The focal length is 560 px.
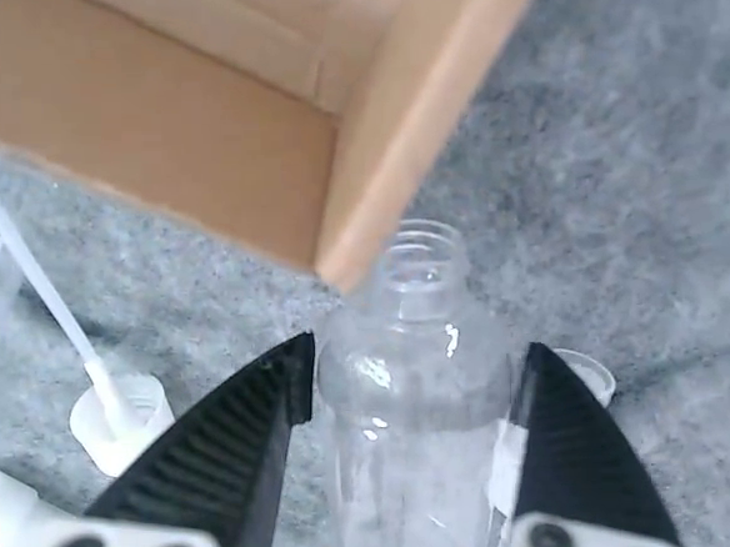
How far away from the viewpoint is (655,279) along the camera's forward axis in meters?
0.133

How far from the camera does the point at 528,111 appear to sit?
0.117 m

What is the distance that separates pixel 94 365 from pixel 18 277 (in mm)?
29

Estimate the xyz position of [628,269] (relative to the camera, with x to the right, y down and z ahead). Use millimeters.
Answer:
(62, -1, 132)

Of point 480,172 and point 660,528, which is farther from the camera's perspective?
point 480,172

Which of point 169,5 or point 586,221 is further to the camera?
point 586,221

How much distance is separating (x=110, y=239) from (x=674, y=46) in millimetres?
130

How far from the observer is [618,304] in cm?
13.7

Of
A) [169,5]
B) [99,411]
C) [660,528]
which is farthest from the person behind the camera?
[99,411]

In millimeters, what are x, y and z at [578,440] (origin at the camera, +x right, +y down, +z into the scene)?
(37, 29, 98)

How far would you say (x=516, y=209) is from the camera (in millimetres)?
127

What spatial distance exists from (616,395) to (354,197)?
11.7 cm

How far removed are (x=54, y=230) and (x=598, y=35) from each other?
0.423 feet

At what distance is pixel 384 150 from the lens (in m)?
0.060

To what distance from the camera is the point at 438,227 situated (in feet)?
0.415

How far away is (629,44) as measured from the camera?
10.9 cm

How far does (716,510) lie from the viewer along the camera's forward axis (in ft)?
0.561
